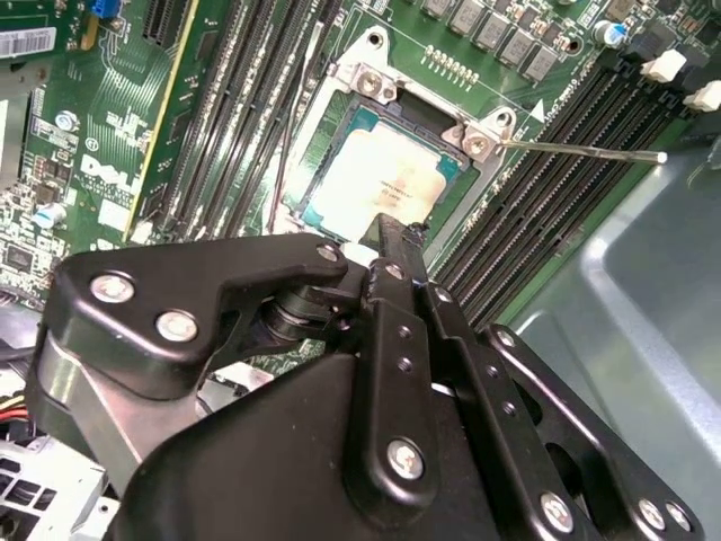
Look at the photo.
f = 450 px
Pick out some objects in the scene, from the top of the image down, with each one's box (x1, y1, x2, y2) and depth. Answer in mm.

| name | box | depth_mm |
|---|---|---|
| black memory slot | [159, 0, 260, 229] | 152 |
| green motherboard | [0, 0, 721, 326] | 174 |
| black memory slot | [177, 0, 279, 238] | 154 |
| black memory slot | [205, 0, 314, 237] | 159 |
| green circuit board | [0, 0, 718, 303] | 174 |
| silver cylindrical capacitor | [593, 20, 627, 48] | 145 |
| white plastic connector | [641, 50, 686, 83] | 140 |
| black memory slot | [437, 69, 611, 287] | 172 |
| white plastic connector | [684, 80, 721, 113] | 145 |
| black memory slot | [452, 86, 630, 304] | 175 |
| black memory slot | [464, 99, 653, 319] | 179 |
| black memory slot | [472, 117, 669, 330] | 199 |
| silver cylindrical capacitor | [32, 203, 66, 230] | 188 |

